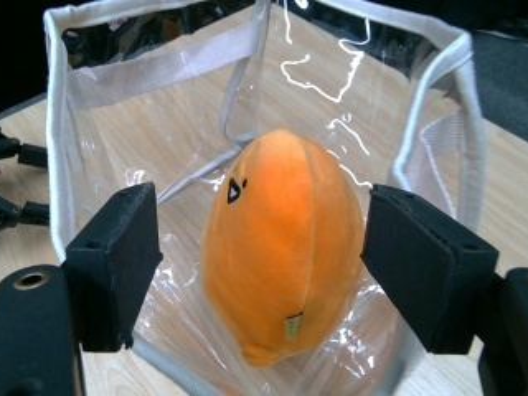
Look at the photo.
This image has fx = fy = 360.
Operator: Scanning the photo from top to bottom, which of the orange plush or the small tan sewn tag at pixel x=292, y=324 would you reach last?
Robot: the small tan sewn tag
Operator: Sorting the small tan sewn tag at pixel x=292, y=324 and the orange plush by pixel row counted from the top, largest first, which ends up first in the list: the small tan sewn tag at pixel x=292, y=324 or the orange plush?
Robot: the small tan sewn tag
